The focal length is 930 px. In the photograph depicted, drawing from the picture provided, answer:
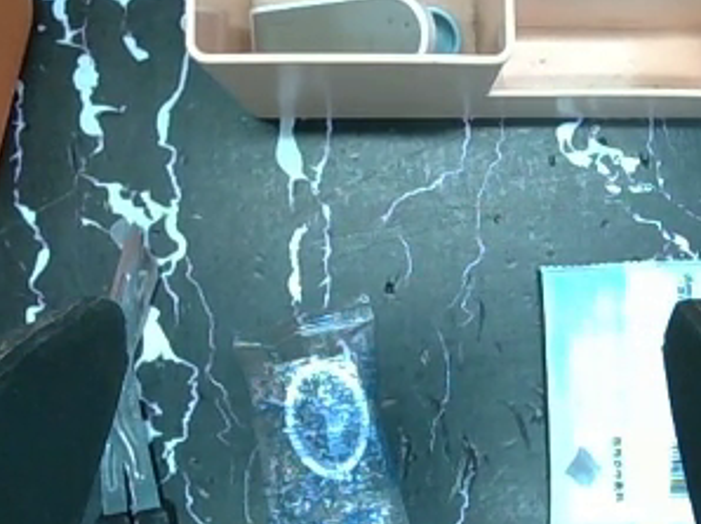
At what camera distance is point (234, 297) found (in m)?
0.33

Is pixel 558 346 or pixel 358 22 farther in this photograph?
pixel 558 346

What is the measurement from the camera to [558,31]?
30.8 cm

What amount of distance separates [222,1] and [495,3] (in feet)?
0.26

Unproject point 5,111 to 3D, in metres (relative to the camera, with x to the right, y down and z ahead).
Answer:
(-0.117, -0.052, 0.325)

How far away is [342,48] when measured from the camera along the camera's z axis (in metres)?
0.28

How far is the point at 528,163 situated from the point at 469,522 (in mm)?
126

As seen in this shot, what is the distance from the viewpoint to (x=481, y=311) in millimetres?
322

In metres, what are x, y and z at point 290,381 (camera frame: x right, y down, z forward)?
(-0.019, 0.039, 0.309)

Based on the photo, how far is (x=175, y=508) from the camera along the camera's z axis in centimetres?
32.7

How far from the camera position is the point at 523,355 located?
32.1 centimetres

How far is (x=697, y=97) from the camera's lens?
28.1cm

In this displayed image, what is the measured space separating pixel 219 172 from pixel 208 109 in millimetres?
23

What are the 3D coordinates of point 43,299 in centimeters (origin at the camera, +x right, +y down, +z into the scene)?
(-10.4, 1.2, 33.0)

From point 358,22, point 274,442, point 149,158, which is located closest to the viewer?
point 358,22

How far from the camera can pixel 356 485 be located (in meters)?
0.31

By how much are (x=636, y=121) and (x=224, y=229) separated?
15.0 centimetres

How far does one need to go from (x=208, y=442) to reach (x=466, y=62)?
165 millimetres

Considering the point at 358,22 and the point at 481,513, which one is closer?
the point at 358,22

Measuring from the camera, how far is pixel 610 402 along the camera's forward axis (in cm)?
31.5

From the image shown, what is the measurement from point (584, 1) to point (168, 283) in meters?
0.17

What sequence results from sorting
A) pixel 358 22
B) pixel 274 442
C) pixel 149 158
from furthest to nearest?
1. pixel 149 158
2. pixel 274 442
3. pixel 358 22

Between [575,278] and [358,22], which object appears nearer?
[358,22]
